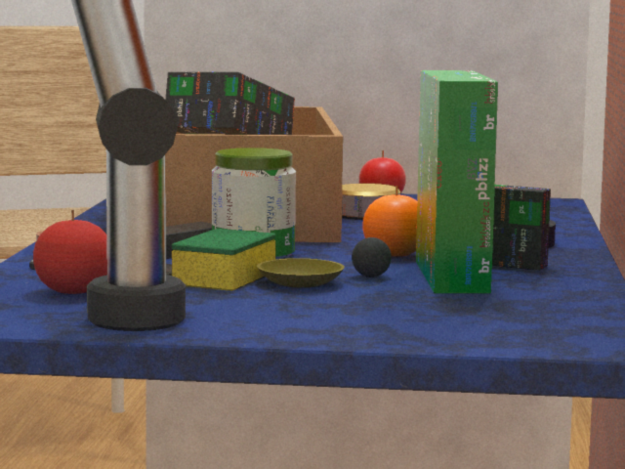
From the ball located at (371,257) to the box located at (228,105) it is 1.2ft.
When the box located at (228,105) and the point at (283,415) are compared by distance to the camera, the closer is the box located at (228,105).
The distance separating the point at (13,322) and the point at (483,62) is roughly 3.7ft.
Between the point at (13,322) and the ball located at (371,257), the lens is nearest to the point at (13,322).
distance from the point at (176,214) to the point at (510,336) is roughly 1.8ft
The direct distance between the point at (283,415) and the point at (509,10) works out to 2.3ft.
The picture puts the point at (9,67) at a depth of 10.5ft.
The distance between the camera and the point at (176,214) comes out to 5.6ft.
